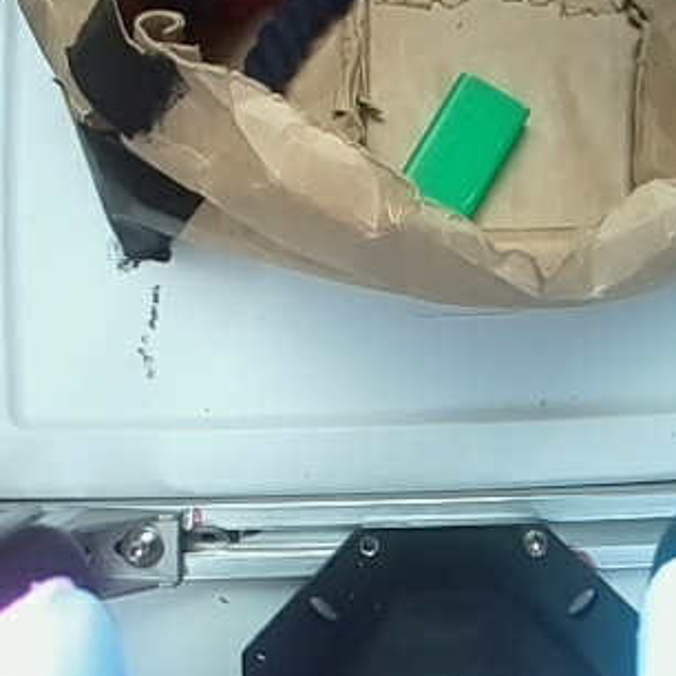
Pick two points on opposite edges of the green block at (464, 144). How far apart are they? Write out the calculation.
True size ~ 3.0 cm
Endpoints: (429, 124), (502, 166)
Size in pixels = sqrt((502 - 429)**2 + (166 - 124)**2) = 84 px
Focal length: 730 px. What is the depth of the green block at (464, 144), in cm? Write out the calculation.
Depth = focal length * true size / size in pixels = 730 * 3.0 / 84 = 26.1 cm
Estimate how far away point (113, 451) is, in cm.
27.8
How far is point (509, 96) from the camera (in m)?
0.279
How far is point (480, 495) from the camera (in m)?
0.275
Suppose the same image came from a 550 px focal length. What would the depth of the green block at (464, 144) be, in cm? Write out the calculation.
Depth = focal length * true size / size in pixels = 550 * 3.0 / 84 = 19.6 cm
